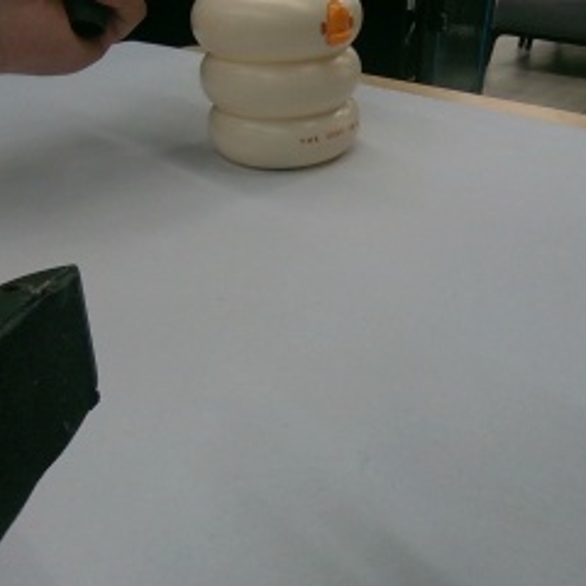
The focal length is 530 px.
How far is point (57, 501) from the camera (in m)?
0.155
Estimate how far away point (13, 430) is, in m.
0.069
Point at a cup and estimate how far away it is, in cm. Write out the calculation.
Location: (282, 81)
Edge pixels: (201, 84), (355, 84)
Span in pixels = 355 - 201 = 154 px
Real span: about 9.5 cm
Distance = focal length * real span / span in pixels = 530 * 9.5 / 154 = 32.7 cm
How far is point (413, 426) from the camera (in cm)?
17.3
